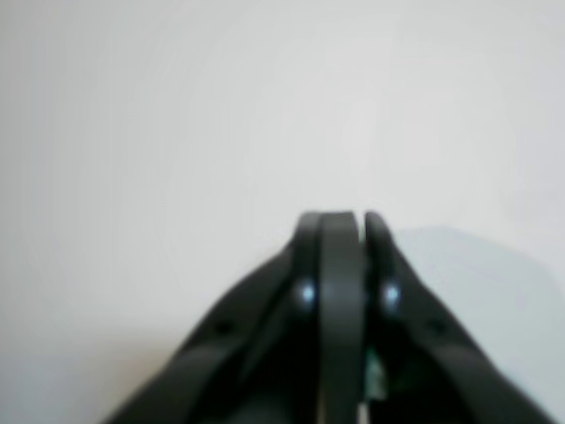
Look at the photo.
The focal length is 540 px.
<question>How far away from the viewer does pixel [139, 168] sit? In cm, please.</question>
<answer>about 17.9 centimeters</answer>
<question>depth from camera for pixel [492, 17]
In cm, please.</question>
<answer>about 11.2 centimeters</answer>
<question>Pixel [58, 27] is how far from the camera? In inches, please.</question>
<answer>about 8.1 inches</answer>
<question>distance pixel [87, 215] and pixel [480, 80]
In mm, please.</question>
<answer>about 141 millimeters</answer>
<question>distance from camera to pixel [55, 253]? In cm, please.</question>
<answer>about 20.9 centimeters</answer>
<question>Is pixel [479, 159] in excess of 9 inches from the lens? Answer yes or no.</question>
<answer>no</answer>
